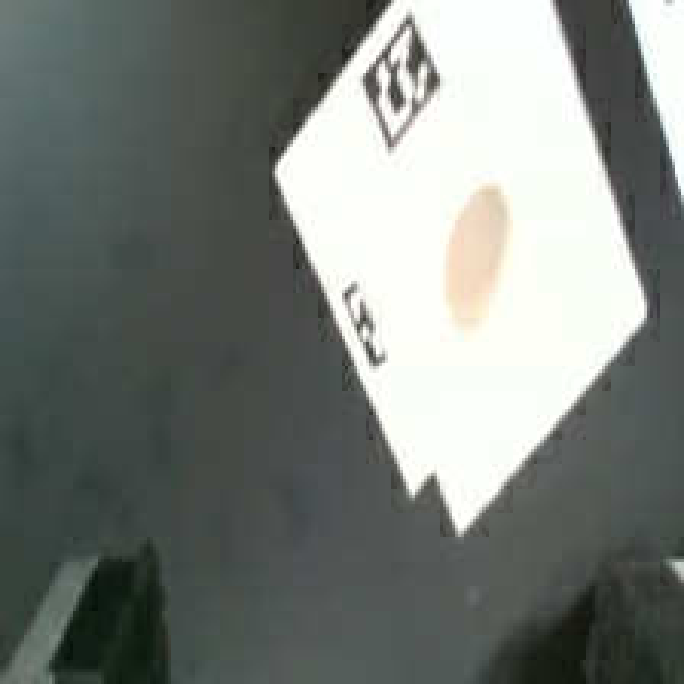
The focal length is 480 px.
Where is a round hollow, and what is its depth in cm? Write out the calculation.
Position in the image: (474, 254)
Edges: (446, 248), (499, 263)
Apparent size = √((499 - 446)² + (263 - 248)²) = 55 px
Physical size ≈ 2.1 cm
Depth = focal length · physical size / apparent size = 480 · 2.1 / 55 = 18.3 cm
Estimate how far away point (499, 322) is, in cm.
19.0
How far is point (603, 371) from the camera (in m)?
0.194
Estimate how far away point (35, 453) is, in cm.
19.2
